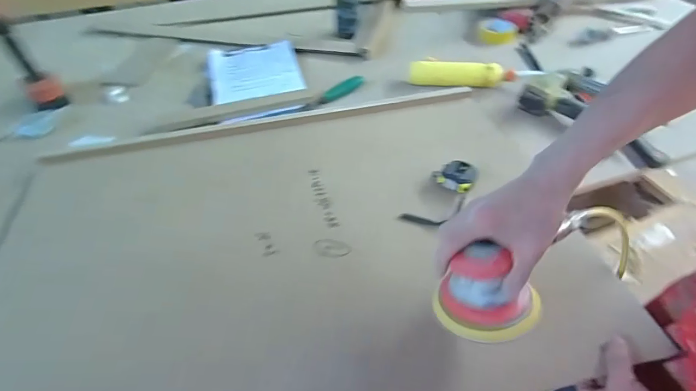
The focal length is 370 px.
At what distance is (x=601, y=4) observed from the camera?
1.147 meters

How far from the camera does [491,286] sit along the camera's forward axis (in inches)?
15.75

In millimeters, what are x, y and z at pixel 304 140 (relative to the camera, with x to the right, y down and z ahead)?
(-86, -110, 736)

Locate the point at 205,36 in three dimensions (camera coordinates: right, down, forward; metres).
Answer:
(-0.423, -0.469, 1.099)

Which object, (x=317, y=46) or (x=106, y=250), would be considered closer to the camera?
(x=106, y=250)

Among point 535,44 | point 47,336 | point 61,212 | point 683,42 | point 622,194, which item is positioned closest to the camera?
point 683,42

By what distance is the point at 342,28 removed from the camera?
1.067 meters

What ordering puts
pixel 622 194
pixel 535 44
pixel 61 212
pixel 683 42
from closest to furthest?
pixel 683 42
pixel 61 212
pixel 622 194
pixel 535 44

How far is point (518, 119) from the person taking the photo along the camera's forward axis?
2.587ft

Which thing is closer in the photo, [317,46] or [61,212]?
[61,212]

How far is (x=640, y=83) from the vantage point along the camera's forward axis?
0.358 meters

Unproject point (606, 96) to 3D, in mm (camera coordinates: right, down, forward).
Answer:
(261, -100, 375)

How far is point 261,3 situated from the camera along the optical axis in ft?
3.937

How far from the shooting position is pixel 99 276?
0.674 metres

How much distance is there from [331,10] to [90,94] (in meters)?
0.752

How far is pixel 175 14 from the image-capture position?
1178mm

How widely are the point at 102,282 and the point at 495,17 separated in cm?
116.2

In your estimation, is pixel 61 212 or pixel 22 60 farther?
pixel 22 60

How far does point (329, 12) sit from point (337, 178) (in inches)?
31.47

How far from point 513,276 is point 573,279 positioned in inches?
9.57

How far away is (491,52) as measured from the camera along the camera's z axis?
1.027 meters

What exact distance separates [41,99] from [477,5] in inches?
44.06

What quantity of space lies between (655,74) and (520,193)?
6.40 inches
